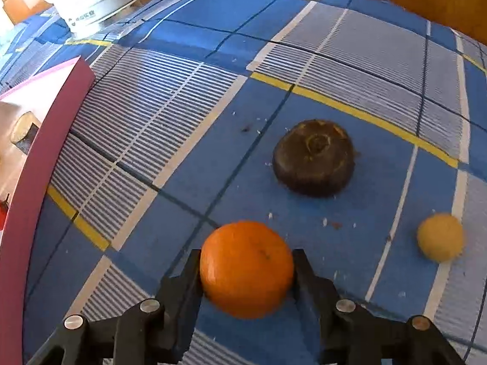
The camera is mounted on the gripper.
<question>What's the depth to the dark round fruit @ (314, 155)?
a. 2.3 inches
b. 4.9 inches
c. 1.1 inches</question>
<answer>b</answer>
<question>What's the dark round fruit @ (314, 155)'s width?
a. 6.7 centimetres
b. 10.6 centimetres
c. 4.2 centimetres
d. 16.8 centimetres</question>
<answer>c</answer>
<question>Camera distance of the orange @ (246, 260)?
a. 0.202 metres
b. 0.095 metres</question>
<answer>b</answer>
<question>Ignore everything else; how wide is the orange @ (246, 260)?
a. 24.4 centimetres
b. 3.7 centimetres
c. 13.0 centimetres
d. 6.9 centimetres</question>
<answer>b</answer>
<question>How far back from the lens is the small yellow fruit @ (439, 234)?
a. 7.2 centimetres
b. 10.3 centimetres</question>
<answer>b</answer>
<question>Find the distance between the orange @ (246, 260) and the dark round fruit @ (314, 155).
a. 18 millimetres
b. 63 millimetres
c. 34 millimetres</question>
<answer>b</answer>
